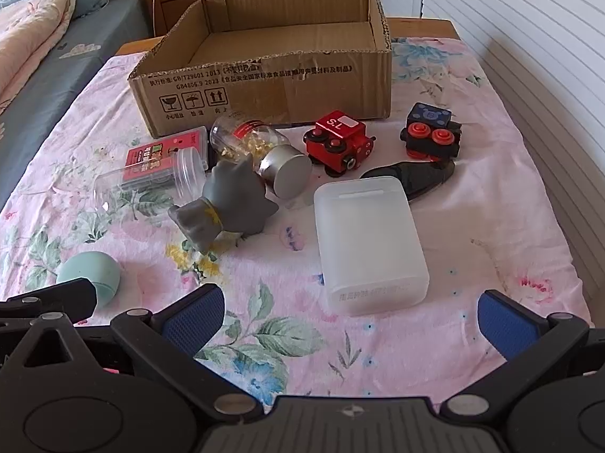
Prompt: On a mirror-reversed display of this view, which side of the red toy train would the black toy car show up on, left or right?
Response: left

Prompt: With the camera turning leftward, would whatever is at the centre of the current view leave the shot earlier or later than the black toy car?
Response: later

